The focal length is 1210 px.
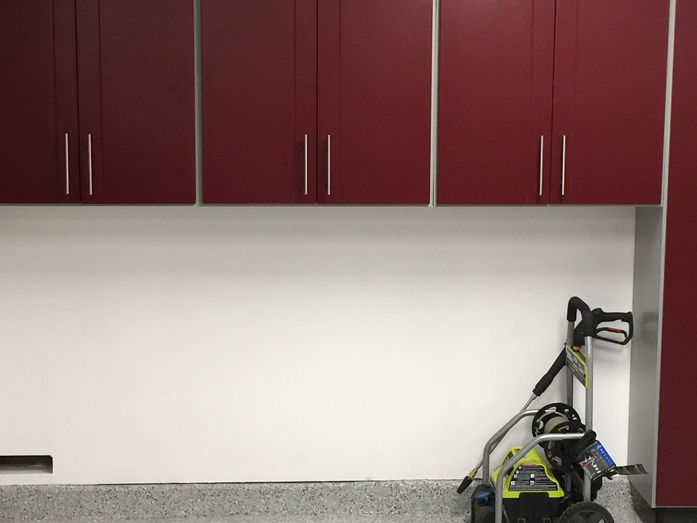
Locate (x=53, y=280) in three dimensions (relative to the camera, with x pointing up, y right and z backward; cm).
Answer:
(-8, -119, -487)

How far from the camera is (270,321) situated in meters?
4.94

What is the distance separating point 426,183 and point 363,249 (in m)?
0.48

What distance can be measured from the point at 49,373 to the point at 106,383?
0.76ft

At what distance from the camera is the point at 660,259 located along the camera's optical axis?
457cm

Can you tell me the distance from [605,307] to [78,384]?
2190 mm

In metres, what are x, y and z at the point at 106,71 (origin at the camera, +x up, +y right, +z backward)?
(0.69, -0.89, -4.44)

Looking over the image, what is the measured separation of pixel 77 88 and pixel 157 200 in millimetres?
498

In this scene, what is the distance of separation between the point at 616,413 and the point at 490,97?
4.90ft

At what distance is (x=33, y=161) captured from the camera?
446cm

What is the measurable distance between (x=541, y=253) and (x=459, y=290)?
14.5 inches

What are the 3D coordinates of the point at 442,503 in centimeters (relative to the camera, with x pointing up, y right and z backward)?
(-101, 40, -503)

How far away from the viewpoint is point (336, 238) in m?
4.89

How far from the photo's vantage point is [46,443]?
4.97 metres

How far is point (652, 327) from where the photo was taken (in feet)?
15.4

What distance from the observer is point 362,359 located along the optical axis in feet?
16.3

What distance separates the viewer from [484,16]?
4479 millimetres

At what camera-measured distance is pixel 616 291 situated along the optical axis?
16.3 ft
